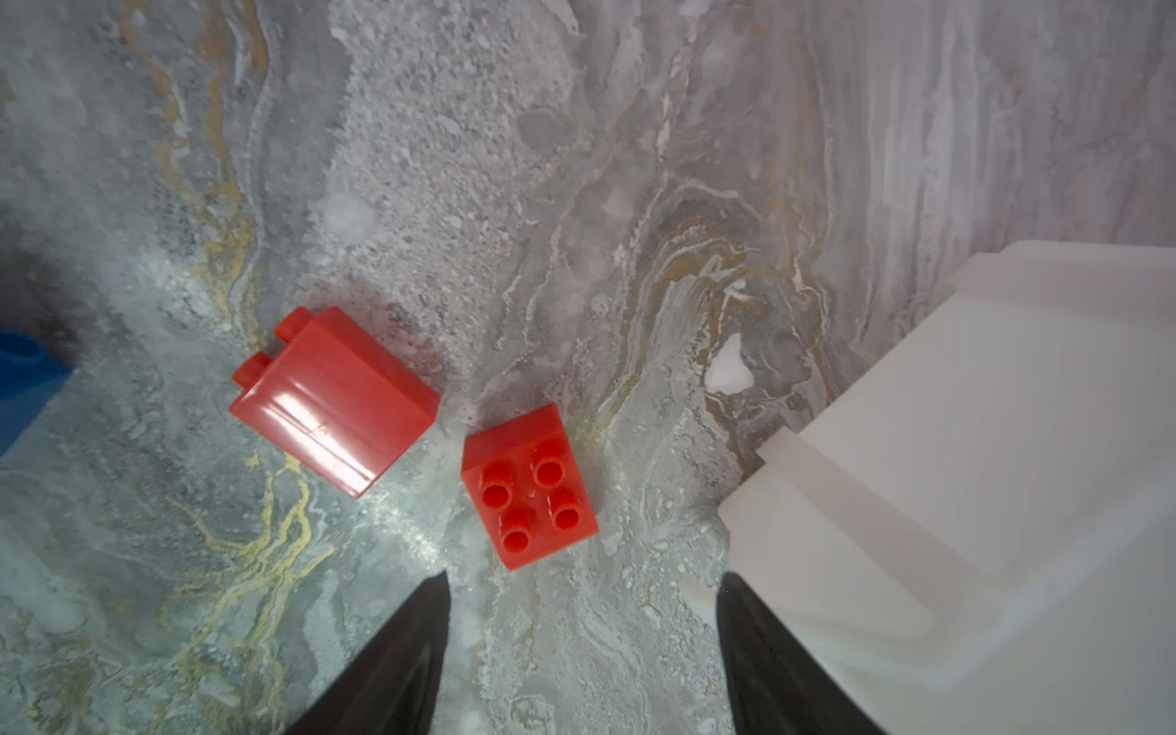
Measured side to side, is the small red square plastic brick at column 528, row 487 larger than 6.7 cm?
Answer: no
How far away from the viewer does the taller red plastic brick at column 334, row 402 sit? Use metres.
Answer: Approximately 0.108 m.
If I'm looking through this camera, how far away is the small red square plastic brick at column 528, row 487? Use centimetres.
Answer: The small red square plastic brick at column 528, row 487 sits about 12.3 cm away.
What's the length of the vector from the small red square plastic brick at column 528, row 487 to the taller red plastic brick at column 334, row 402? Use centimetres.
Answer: Roughly 5.7 cm.
